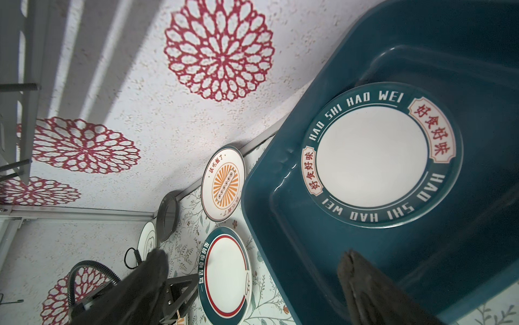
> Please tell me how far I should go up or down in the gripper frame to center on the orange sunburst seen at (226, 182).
down: 17.6 cm
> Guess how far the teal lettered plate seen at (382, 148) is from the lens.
24.0 cm
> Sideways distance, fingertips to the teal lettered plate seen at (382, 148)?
right: 16.9 cm
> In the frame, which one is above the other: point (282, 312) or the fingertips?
the fingertips
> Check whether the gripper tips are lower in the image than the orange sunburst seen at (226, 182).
yes
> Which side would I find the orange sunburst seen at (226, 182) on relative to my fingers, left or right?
left
